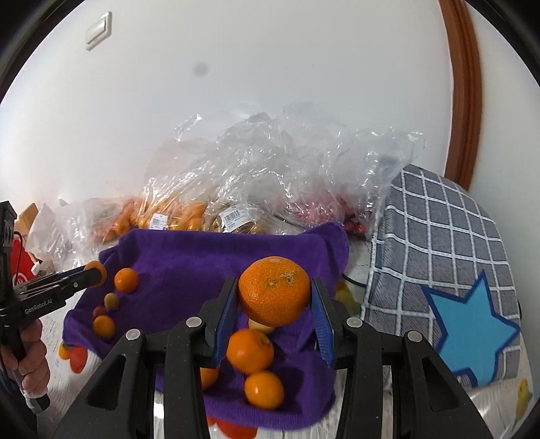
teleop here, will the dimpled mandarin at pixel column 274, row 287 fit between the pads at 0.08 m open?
Yes.
